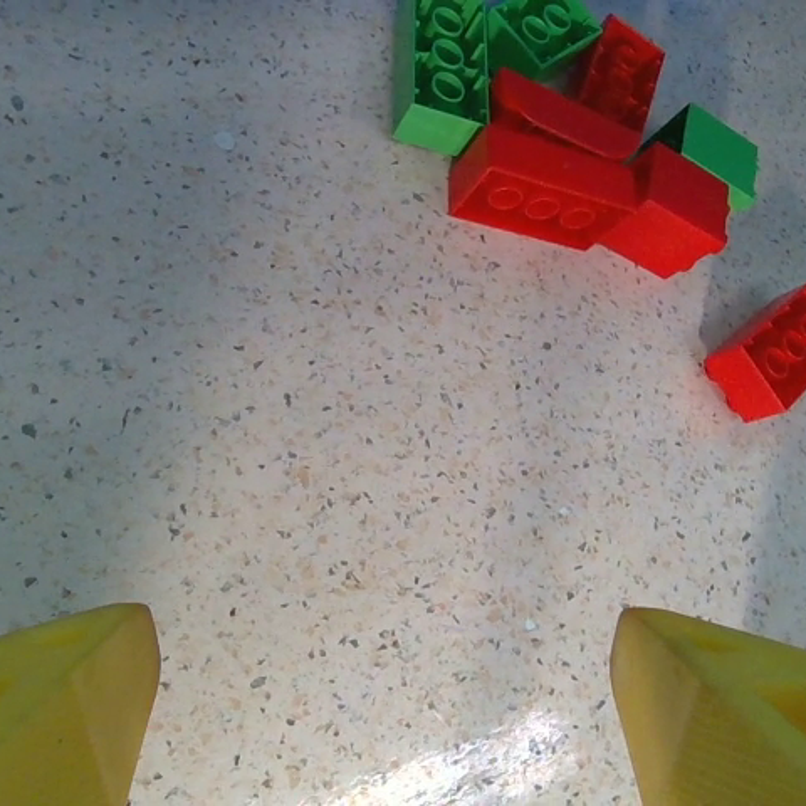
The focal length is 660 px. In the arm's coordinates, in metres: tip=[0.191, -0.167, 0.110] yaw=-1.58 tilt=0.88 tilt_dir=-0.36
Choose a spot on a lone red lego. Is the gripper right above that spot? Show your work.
Lone red lego: pixel (778, 350)
Going straight down, the gripper lands at: (246, 635)
Offset right in the image ≈ 0.205 m
Offset up in the image ≈ 0.110 m
Image right, in the arm's axes = (cos(yaw), sin(yaw)) = (cos(-1.58), sin(-1.58)) = (-0.009, -1.000)
Image up, in the arm's axes = (-sin(yaw), cos(yaw)) = (1.000, -0.009)
Move = offset right * image right + offset up * image up = 0.205 * (-0.009, -1.000) + 0.110 * (1.000, -0.009) = (0.108, -0.206) m
Target = tip + move = (0.191, -0.167) + (0.108, -0.206) = (0.299, -0.373) m
Distance to move = sqrt(0.108^2 + (-0.206)^2) = 0.233 m
Lined up (within 0.02 m)? 0.233 >= 0.02, so no
